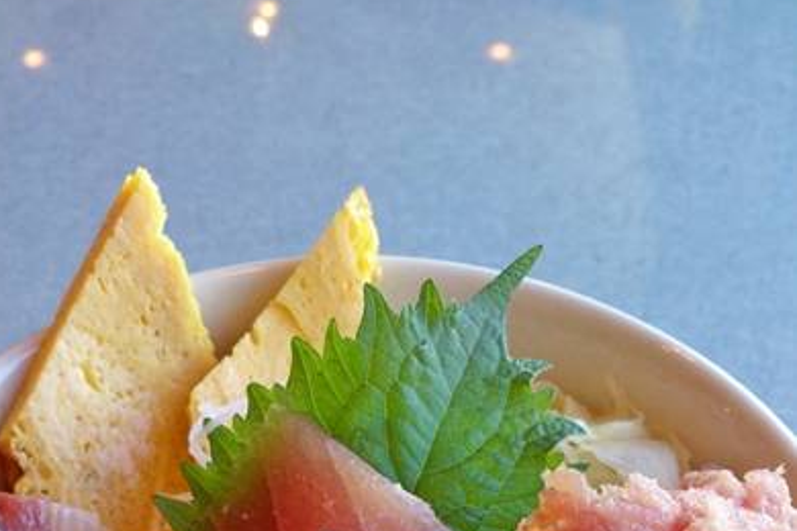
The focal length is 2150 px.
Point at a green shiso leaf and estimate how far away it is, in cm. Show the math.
Position in the image: (415, 423)
Endpoints: (211, 436), (579, 427)
Size in pixels = √((579 - 211)² + (436 - 427)²) = 368 px
Real size ≈ 5.9 cm
Depth = focal length · real size / size in pixels = 2150 · 5.9 / 368 = 34.5 cm
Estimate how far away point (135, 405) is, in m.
0.378
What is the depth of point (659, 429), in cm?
37.0
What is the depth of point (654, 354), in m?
0.368
